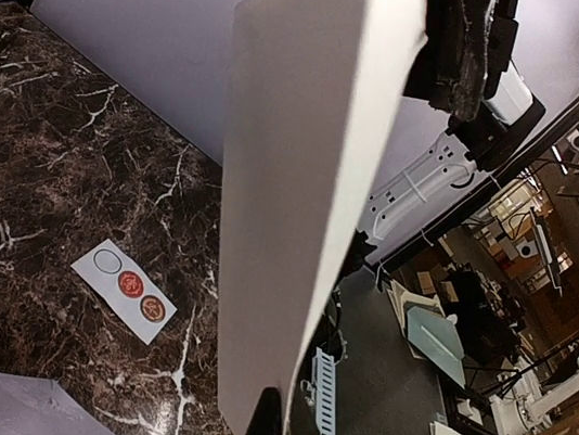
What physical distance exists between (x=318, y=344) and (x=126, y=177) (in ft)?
1.226

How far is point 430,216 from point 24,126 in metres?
0.777

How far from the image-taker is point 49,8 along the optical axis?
57.4cm

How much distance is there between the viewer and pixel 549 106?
2.056 feet

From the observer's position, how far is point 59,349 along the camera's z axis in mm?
272

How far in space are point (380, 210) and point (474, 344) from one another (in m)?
3.513

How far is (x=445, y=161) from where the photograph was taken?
48.5cm

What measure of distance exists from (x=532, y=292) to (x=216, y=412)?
5.611m

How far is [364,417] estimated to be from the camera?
20.16 inches

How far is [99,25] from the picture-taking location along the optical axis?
60.0 centimetres

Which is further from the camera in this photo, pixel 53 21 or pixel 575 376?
pixel 575 376

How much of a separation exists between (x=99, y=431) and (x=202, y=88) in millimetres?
600

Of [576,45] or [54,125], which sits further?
[576,45]

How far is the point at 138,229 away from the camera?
17.15 inches

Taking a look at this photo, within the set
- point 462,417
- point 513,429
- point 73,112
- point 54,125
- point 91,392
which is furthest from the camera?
point 513,429

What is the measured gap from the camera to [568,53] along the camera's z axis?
55.9cm

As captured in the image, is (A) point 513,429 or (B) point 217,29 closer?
(B) point 217,29

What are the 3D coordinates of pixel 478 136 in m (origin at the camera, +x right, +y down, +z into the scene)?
(0.262, -0.109, 0.461)

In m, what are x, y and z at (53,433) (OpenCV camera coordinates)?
(-0.179, 0.170, 0.214)

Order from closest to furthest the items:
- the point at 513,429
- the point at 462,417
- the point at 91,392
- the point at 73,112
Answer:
1. the point at 91,392
2. the point at 73,112
3. the point at 462,417
4. the point at 513,429

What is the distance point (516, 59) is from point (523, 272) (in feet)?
16.273

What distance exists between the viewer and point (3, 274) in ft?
0.878

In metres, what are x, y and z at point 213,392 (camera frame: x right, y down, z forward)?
(-0.081, 0.189, 0.367)
